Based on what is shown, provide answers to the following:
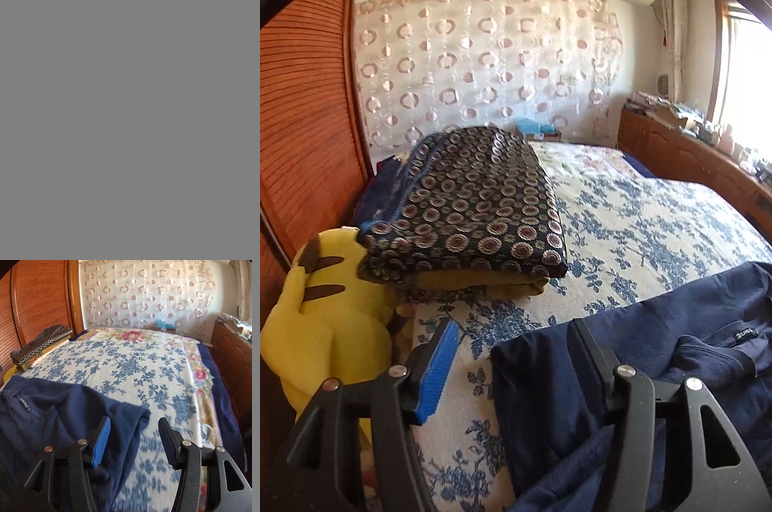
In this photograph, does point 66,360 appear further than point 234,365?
No

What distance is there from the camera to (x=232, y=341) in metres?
0.94

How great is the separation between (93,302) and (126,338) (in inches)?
53.94

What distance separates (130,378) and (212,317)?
6.734 ft

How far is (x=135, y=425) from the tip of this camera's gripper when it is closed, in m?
0.03

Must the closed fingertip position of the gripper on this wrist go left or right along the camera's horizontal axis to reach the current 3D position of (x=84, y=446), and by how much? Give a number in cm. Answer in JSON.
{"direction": "left", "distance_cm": 3.9}

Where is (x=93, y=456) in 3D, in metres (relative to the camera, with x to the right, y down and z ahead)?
(-0.022, 0.045, 0.066)

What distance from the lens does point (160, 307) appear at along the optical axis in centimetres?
157.4

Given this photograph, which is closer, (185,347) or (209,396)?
(209,396)

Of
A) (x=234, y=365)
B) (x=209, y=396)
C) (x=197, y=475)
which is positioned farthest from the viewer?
(x=234, y=365)

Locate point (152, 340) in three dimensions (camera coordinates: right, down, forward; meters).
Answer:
(0.247, -0.442, 1.084)

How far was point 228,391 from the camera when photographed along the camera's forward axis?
102.9cm

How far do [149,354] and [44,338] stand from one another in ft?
1.57

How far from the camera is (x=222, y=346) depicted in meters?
1.21

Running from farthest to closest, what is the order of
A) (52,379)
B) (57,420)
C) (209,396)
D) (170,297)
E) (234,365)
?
1. (170,297)
2. (234,365)
3. (209,396)
4. (52,379)
5. (57,420)

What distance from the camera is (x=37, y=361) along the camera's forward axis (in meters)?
0.37

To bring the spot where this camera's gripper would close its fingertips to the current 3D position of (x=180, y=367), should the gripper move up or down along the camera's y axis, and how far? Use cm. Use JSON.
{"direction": "up", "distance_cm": 9.0}

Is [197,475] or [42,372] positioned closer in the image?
[197,475]

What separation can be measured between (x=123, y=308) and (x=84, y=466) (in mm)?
2172

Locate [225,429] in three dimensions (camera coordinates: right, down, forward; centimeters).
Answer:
(43.2, 19.2, 36.2)

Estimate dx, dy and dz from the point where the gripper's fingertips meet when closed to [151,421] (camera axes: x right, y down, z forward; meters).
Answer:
(0.031, 0.019, 0.056)

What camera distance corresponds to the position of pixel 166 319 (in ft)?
5.52

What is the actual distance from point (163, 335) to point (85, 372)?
115.6 cm

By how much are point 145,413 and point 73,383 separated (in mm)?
188

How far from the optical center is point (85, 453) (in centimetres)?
6.8

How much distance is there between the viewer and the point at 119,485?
112 mm

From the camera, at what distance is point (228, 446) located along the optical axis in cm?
30.4
